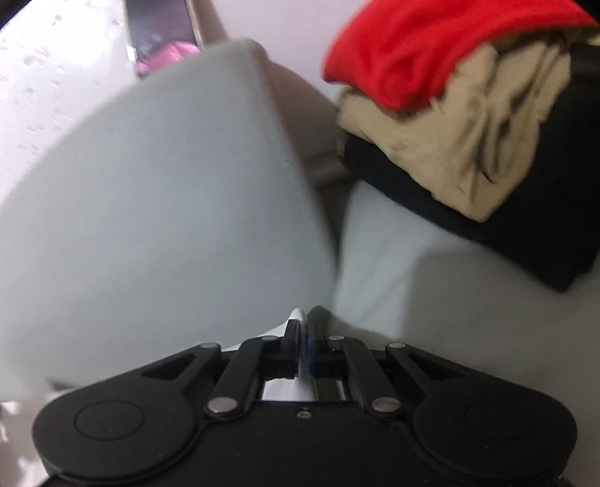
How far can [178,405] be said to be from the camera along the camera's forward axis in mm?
52

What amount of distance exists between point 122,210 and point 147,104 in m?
0.070

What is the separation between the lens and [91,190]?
0.142 metres

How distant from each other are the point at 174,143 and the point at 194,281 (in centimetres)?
8.4

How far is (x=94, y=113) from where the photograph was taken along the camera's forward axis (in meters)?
0.133

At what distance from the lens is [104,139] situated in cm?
13.7

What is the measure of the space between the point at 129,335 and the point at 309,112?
24.9 cm

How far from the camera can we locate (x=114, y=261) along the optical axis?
0.150m

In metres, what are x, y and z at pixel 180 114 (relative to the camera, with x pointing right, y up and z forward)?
(-0.076, 0.088, 0.138)

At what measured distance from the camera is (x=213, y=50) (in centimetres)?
13.3

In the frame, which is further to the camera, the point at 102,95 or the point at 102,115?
the point at 102,95

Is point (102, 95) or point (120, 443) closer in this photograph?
point (120, 443)

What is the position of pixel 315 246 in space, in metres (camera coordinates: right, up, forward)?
(0.004, 0.008, 0.163)

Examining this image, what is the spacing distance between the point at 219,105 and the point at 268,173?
0.174 ft

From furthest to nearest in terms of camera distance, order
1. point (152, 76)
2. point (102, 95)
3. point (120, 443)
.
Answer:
point (102, 95), point (152, 76), point (120, 443)

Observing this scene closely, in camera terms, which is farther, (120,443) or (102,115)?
(102,115)

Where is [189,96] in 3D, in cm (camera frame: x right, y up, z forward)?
(-7.2, 9.9, 13.7)

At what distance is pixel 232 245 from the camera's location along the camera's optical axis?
6.00 inches

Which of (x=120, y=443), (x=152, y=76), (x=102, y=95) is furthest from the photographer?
(x=102, y=95)

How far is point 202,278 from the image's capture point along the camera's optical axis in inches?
6.07

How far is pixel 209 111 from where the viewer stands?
139 mm

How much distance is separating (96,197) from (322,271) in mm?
159
